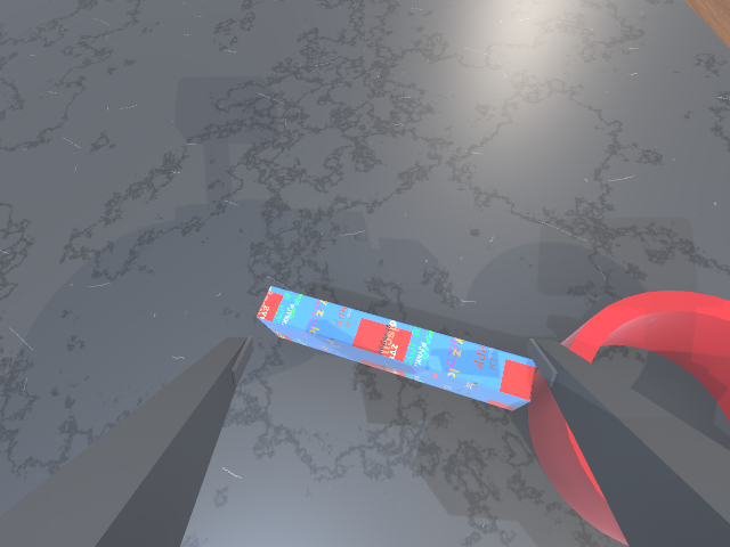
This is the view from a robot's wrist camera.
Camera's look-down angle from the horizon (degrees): 63
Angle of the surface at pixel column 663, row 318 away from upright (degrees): 0
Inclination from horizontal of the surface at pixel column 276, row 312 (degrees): 0
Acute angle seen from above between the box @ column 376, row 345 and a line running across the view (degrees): 19
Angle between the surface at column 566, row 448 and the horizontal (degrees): 90
